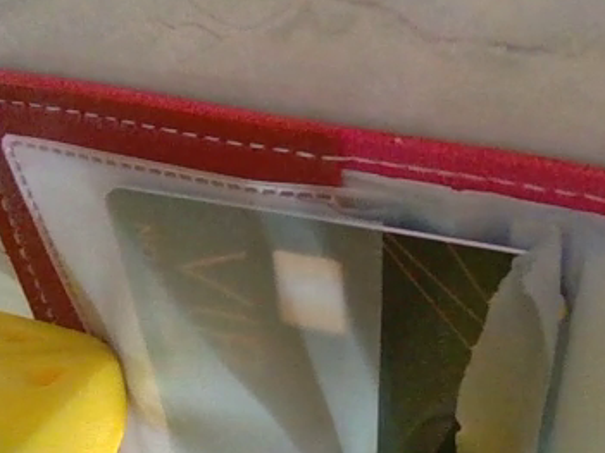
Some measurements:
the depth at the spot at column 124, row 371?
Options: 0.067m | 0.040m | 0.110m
0.110m
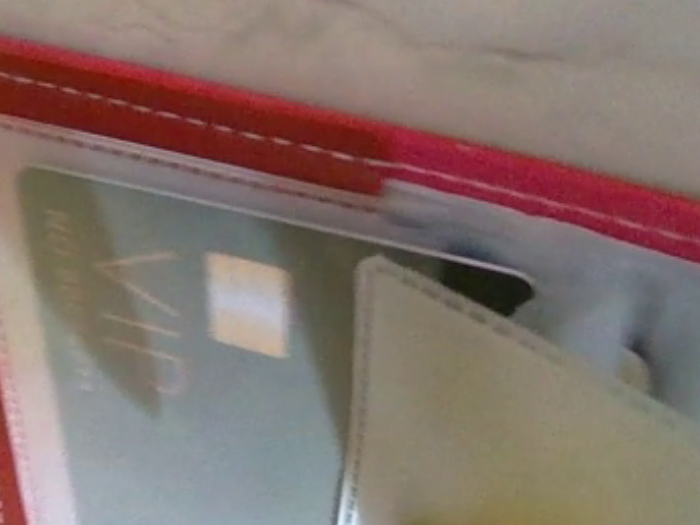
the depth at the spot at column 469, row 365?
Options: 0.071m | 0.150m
0.071m
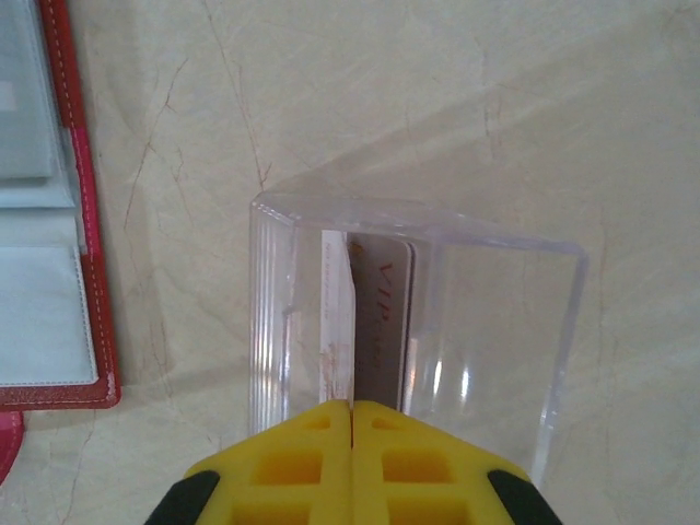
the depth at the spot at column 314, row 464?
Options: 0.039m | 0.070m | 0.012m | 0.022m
0.070m
